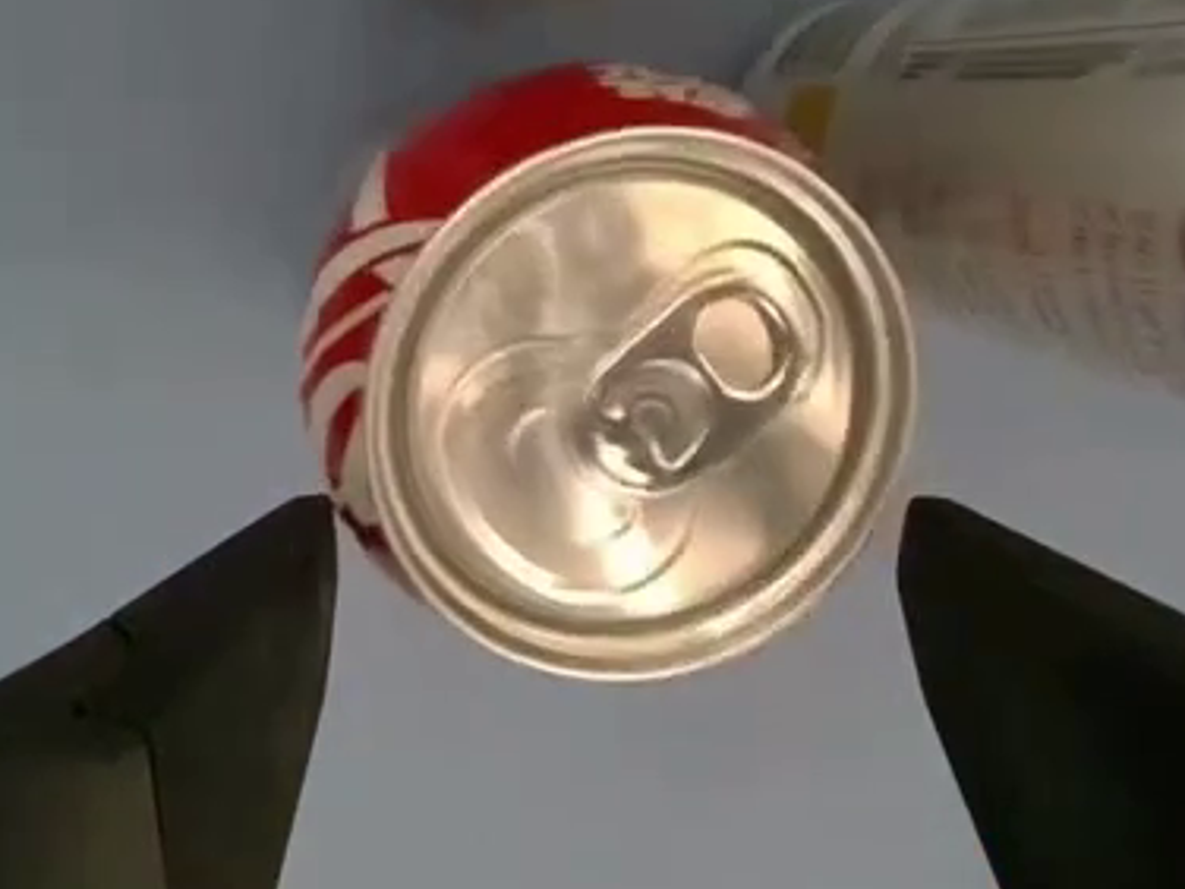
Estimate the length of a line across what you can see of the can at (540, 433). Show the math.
Real size ≈ 5.7 cm
Endpoints: (397, 577), (807, 167)
Apparent size = sqrt((807 - 397)^2 + (577 - 167)^2) = 580 px
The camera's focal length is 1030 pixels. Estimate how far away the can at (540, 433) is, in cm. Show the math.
Distance = focal length * real size / apparent size = 1030 * 5.7 / 580 = 10.1 cm
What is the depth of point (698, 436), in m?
0.103
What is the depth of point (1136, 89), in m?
0.105
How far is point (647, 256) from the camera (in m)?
0.101
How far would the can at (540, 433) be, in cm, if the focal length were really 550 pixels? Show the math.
Distance = focal length * real size / apparent size = 550 * 5.7 / 580 = 5.4 cm
